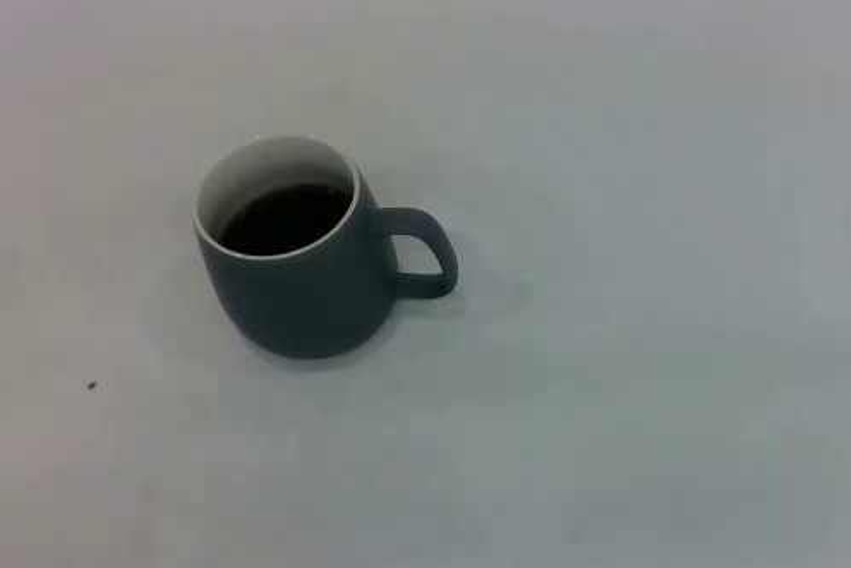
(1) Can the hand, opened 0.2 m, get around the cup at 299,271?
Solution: Yes
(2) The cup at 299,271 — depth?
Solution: 0.503 m
